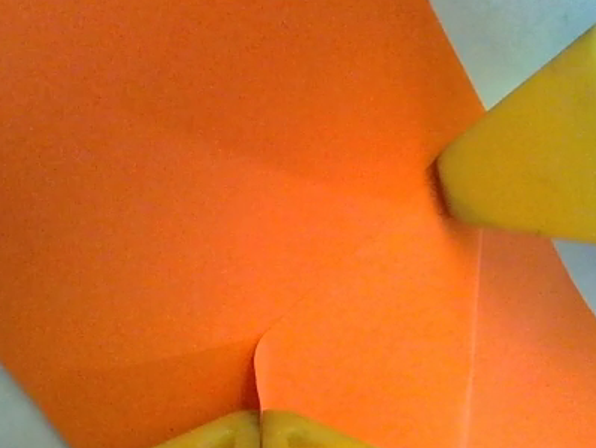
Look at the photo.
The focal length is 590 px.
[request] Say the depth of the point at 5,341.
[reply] 3.0 inches.
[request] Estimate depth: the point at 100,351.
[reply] 3.3 inches.
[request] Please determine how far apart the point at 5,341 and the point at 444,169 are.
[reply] 3.2 inches.
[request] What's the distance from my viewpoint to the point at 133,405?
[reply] 3.4 inches.
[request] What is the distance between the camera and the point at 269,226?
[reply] 3.9 inches.
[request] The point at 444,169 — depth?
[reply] 4.4 inches.
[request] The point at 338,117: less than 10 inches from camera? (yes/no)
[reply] Yes.
